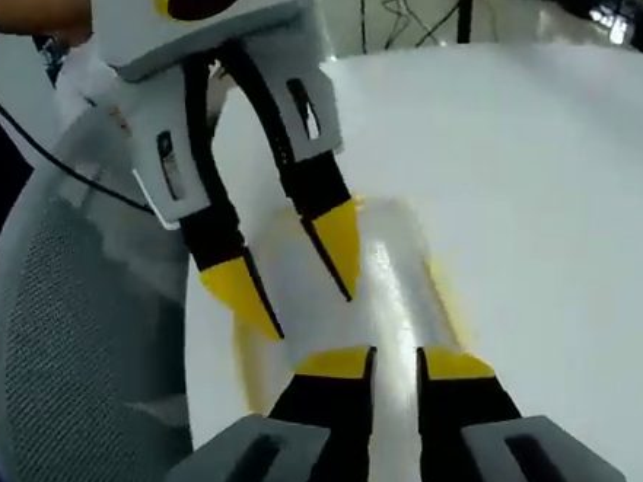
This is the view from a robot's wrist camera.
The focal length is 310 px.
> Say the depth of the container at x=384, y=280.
236 mm
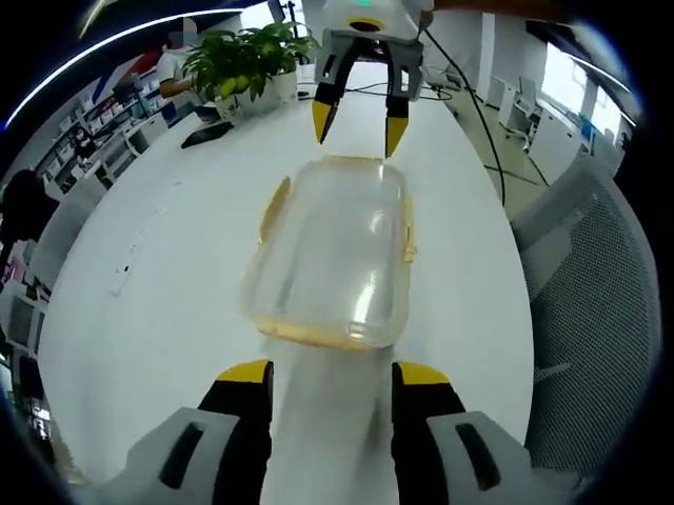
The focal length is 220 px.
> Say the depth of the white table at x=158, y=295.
228 mm
